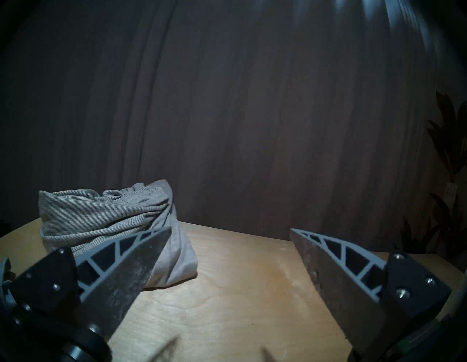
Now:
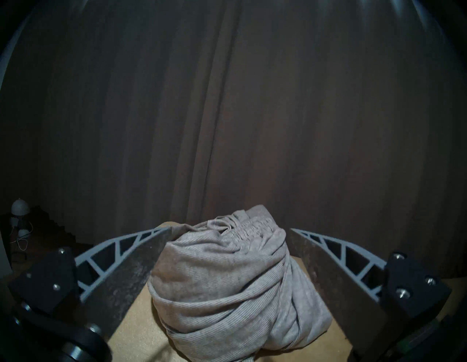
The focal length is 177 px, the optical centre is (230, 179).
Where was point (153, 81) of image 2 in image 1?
[87, 68]
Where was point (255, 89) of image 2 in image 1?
[186, 77]
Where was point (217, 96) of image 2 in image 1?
[148, 82]
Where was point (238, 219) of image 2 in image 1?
[134, 190]
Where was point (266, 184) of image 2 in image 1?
[197, 169]
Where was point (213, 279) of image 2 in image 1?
[73, 218]
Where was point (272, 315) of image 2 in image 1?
hidden
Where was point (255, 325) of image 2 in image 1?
hidden
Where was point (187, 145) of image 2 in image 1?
[117, 131]
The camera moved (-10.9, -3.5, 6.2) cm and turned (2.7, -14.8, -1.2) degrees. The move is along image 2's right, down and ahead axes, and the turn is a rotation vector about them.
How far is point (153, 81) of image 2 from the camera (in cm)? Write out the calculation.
Same point in image 1: (87, 68)
Lens distortion: too large to triangulate
Estimated depth ≈ 97.1 cm
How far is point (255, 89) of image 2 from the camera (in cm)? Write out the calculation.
Same point in image 1: (186, 77)
Lens distortion: too large to triangulate
Estimated depth ≈ 85.9 cm
